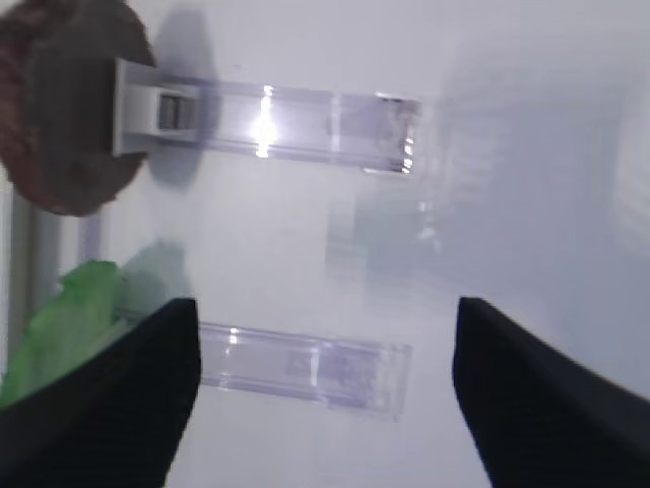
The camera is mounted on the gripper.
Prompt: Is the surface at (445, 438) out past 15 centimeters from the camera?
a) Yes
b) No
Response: a) Yes

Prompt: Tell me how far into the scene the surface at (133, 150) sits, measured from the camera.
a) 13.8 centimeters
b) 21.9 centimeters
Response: b) 21.9 centimeters

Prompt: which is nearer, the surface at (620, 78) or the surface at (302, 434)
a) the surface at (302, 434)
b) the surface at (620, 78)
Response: b) the surface at (620, 78)

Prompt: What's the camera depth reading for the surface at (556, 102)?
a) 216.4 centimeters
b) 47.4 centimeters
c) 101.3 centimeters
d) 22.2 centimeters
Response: d) 22.2 centimeters

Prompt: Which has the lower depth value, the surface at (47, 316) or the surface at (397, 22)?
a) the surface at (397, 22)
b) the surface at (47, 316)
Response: b) the surface at (47, 316)

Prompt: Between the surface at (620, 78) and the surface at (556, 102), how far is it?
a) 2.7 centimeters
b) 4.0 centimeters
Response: a) 2.7 centimeters

